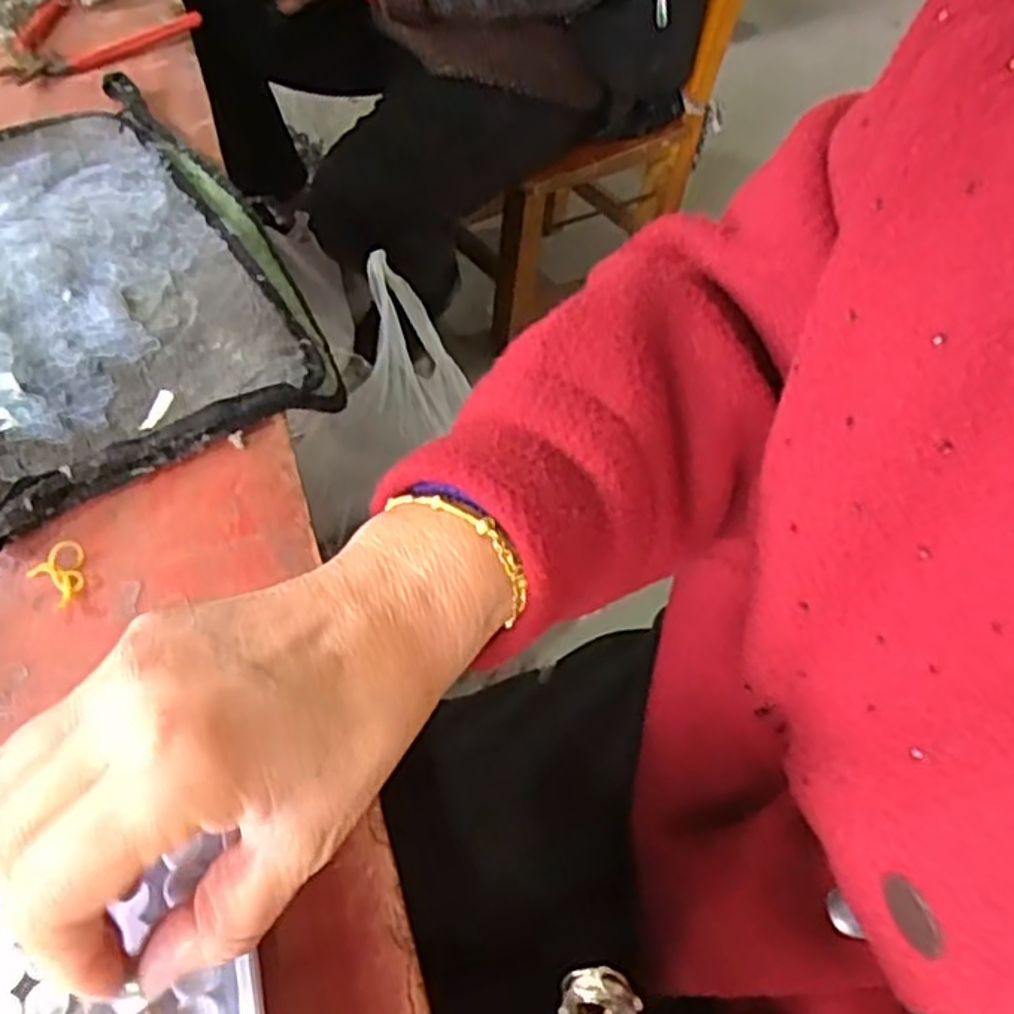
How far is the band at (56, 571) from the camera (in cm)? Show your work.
Edges: (70, 540), (33, 579)
True size ≈ 2.0 cm
Apparent size = sqrt((70 - 33)^2 + (579 - 540)^2) = 54 px
Focal length ≈ 870 px
Depth = focal length * true size / apparent size = 870 * 2.0 / 54 = 32.2 cm
